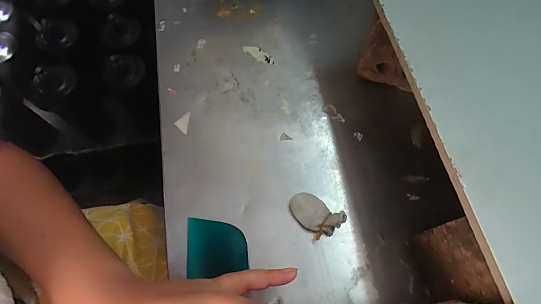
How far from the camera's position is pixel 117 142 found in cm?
66.8

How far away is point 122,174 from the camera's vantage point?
0.833 meters

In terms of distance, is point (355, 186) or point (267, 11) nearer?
point (355, 186)

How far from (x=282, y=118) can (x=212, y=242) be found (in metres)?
0.160

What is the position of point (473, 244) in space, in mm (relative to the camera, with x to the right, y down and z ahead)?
(149, 68, 227)

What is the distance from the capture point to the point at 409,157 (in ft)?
1.153

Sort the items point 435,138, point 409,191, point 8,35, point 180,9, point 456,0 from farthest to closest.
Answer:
point 8,35 → point 180,9 → point 409,191 → point 456,0 → point 435,138

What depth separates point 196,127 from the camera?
36.3cm

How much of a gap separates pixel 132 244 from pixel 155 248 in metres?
0.029

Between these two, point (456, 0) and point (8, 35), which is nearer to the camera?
point (456, 0)

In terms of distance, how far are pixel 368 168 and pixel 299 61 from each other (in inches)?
6.37

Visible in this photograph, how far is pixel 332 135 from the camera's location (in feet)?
1.181

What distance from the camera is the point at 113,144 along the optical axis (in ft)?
2.203

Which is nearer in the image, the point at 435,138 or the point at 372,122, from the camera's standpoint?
the point at 435,138

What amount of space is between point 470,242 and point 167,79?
349mm

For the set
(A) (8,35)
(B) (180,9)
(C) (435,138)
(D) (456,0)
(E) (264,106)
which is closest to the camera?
(C) (435,138)

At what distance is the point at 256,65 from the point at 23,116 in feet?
1.892

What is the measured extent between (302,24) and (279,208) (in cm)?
24.9

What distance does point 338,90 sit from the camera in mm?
388

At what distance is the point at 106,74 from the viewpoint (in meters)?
0.565

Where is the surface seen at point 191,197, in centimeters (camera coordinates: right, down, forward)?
(-8.4, 4.9, 33.0)

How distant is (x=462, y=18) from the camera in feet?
0.957

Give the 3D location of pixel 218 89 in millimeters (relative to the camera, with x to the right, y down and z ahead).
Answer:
(-63, -76, 378)
